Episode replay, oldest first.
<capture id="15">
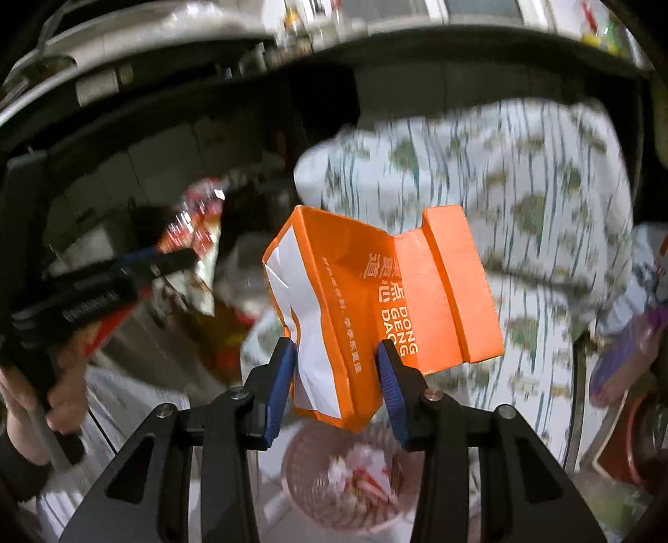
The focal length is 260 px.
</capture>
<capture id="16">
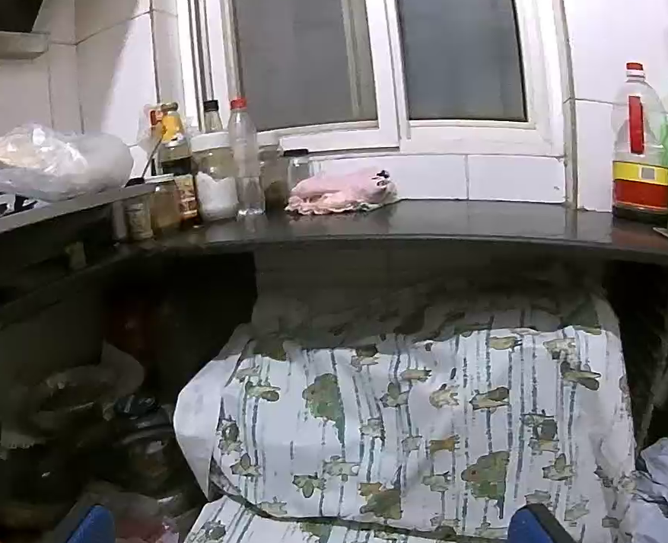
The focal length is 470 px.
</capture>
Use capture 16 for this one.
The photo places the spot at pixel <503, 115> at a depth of 954mm.
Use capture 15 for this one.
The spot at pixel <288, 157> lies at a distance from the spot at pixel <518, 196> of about 718mm.
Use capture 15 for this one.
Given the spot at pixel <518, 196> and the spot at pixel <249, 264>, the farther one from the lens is the spot at pixel <249, 264>.
